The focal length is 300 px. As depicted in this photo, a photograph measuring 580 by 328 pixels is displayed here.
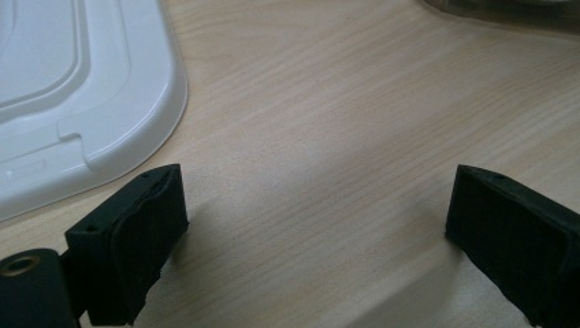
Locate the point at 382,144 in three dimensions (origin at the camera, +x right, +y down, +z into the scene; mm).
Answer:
(36, -8, 115)

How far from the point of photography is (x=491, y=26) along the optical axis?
0.143m

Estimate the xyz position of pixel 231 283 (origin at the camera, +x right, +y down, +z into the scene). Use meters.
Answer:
(-0.018, 0.038, 0.094)

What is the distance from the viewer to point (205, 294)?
0.303 ft

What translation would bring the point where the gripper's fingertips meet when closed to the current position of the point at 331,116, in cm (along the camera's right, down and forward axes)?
(0.7, -2.7, 0.7)

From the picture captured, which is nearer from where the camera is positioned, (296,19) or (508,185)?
(508,185)

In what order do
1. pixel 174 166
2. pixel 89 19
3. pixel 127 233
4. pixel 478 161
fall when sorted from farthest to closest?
pixel 89 19 → pixel 478 161 → pixel 174 166 → pixel 127 233

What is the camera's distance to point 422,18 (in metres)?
0.146

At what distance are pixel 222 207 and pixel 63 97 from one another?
79 millimetres

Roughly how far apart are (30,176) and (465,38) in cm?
18.7

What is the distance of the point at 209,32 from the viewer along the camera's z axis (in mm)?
144

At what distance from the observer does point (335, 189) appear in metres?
0.107

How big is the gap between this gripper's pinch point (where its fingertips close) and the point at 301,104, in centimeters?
3.4

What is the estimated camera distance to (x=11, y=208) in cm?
10.0

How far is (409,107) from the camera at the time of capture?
12.3 centimetres

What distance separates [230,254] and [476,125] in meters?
0.107

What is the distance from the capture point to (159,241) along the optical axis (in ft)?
0.243

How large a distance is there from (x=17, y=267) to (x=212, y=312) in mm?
52

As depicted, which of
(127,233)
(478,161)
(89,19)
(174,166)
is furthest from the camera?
(89,19)

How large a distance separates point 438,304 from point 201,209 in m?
0.082

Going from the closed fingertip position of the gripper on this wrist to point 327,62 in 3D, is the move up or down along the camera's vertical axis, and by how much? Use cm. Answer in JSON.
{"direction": "up", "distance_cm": 5.4}

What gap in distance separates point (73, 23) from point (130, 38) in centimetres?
3.3

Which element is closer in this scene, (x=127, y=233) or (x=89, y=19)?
(x=127, y=233)

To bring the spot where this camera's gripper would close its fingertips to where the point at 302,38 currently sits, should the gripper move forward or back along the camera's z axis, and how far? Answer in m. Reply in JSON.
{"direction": "forward", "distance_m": 0.027}

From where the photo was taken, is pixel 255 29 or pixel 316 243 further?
pixel 255 29

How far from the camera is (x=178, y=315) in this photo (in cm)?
9.0

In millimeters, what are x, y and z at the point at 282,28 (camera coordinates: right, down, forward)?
(-4, -66, 144)
